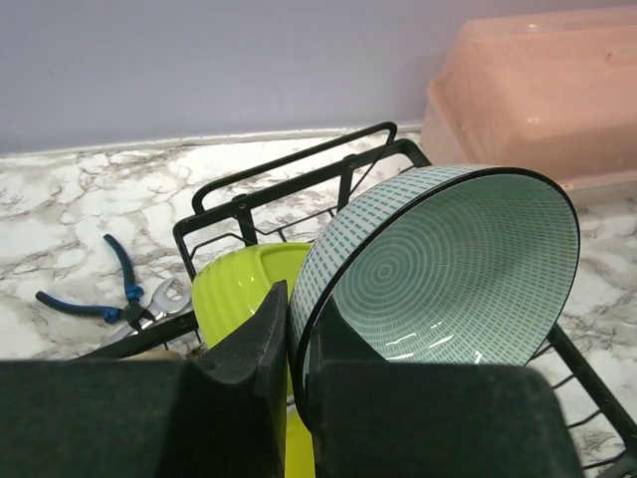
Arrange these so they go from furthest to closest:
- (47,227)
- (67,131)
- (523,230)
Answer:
1. (67,131)
2. (47,227)
3. (523,230)

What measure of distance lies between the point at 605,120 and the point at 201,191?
1.447ft

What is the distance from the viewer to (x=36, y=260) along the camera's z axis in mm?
518

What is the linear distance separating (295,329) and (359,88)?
0.573m

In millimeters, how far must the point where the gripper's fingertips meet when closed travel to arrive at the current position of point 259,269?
83

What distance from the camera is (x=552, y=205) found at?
0.427 ft

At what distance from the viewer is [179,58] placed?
0.524 meters

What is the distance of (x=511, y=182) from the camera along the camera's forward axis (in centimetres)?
12.7

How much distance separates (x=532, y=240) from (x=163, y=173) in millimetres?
569

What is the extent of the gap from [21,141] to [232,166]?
1.072ft

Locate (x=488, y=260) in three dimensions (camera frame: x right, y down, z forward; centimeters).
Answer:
(7.0, 0.7, 16.3)

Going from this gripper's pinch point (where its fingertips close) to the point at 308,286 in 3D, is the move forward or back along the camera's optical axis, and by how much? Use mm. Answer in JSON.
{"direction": "back", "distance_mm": 39}

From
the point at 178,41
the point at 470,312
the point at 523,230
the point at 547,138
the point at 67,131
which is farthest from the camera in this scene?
the point at 67,131

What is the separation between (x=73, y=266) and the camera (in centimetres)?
51.8

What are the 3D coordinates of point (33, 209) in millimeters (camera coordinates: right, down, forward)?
(-416, -49, 555)

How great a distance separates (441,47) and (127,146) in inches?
20.01

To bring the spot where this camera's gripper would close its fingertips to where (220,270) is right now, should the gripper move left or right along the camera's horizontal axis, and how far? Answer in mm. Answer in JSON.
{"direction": "left", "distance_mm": 53}

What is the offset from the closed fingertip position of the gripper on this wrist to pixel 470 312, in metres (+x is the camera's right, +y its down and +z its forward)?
(0.072, 0.011, 0.023)

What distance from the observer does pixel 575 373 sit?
254 mm

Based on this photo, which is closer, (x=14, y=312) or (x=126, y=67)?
(x=14, y=312)

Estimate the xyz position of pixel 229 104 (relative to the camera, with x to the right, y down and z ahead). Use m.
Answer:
(-0.143, -0.216, 0.602)

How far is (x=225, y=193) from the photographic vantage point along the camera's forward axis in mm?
590

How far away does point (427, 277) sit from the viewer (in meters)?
0.174

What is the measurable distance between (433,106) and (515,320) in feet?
1.563

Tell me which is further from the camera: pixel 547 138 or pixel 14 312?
pixel 14 312

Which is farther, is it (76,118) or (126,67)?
(76,118)

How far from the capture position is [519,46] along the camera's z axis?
1.532 ft
